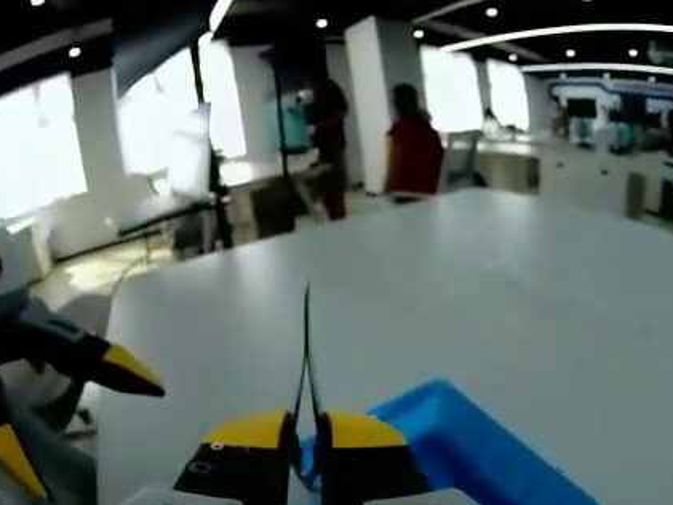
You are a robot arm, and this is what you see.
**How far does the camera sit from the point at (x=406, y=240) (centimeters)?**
71.3cm

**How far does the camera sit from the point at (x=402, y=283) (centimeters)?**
52.7cm

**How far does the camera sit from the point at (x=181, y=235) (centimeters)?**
218.8cm

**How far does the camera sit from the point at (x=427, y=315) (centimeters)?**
43.0cm

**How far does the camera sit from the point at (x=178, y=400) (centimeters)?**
30.6cm

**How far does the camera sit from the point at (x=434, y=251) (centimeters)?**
64.0cm

